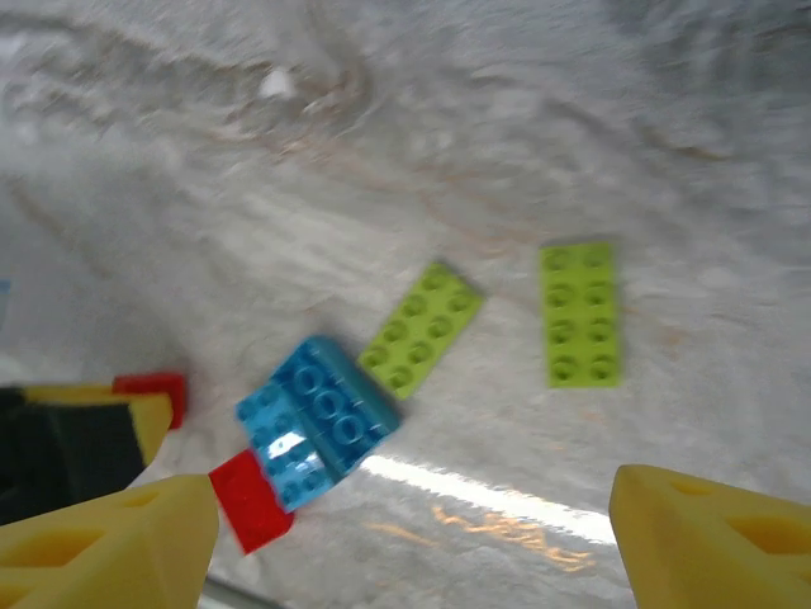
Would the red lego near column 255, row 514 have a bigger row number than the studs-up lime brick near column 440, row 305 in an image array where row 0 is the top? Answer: yes
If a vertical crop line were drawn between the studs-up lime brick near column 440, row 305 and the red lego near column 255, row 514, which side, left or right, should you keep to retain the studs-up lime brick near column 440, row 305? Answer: right
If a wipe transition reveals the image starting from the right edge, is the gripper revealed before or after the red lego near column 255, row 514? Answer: before
